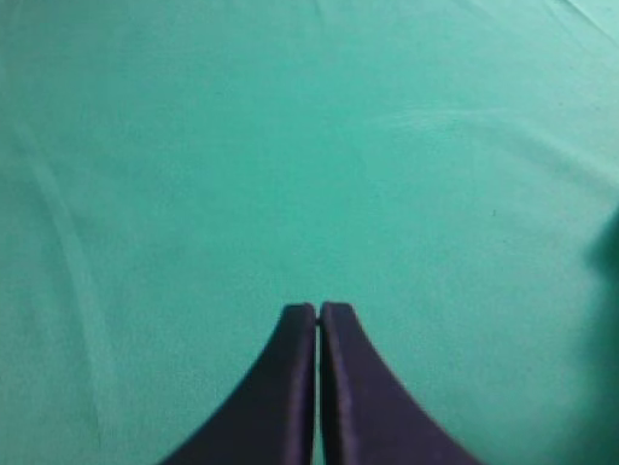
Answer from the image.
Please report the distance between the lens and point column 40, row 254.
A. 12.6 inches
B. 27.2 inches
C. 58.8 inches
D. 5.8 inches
A
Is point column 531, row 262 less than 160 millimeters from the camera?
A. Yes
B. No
B
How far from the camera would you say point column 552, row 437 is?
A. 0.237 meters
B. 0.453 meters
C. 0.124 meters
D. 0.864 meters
A
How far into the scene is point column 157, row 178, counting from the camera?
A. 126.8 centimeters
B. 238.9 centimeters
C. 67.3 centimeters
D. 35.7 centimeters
D
